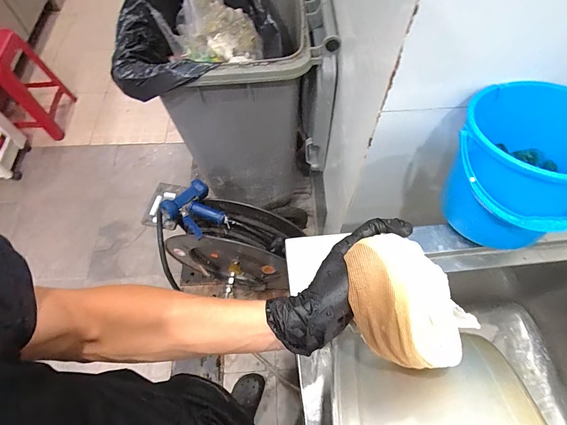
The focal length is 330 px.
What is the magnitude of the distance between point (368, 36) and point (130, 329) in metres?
0.724

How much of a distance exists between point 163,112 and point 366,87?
1.159 metres

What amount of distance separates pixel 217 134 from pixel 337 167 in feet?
1.298

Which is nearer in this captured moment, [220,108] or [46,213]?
[220,108]

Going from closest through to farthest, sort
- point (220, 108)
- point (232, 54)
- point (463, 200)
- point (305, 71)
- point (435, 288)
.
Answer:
1. point (435, 288)
2. point (463, 200)
3. point (305, 71)
4. point (220, 108)
5. point (232, 54)

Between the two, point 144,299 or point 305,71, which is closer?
point 144,299

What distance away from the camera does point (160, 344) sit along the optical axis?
1.043ft

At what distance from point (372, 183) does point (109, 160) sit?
1.457 metres

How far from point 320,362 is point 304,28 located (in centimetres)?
73.4

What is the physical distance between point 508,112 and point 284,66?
45.4 centimetres

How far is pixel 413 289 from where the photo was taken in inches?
11.85

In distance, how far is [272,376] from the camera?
1.211 m

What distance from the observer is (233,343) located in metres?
0.314

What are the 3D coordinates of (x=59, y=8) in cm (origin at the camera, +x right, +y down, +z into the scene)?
(-143.8, -130.7, 213.0)

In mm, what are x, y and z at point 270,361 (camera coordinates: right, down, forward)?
(-47, 551, 1229)

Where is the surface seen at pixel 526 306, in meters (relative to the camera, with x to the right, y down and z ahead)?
(0.532, 0.205, 0.728)

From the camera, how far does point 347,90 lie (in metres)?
0.842

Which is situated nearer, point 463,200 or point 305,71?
point 463,200

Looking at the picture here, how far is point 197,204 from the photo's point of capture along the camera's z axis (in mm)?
957

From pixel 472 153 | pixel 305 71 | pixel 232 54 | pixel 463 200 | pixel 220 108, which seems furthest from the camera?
pixel 232 54

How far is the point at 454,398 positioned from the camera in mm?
293

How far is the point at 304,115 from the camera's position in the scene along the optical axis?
0.989 metres

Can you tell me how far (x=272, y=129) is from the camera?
100.4 centimetres
